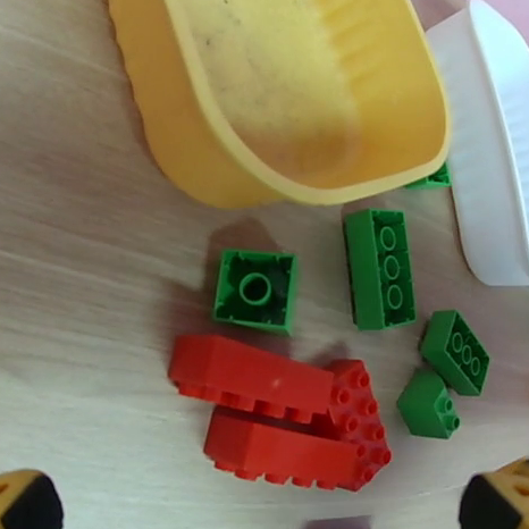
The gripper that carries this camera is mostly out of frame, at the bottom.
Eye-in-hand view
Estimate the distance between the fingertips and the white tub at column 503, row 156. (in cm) 29.3 cm in a straight line.
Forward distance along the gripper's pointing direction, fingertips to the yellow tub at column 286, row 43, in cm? About 22.5 cm.
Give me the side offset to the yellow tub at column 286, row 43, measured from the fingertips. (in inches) It comes to 0.6 in right.
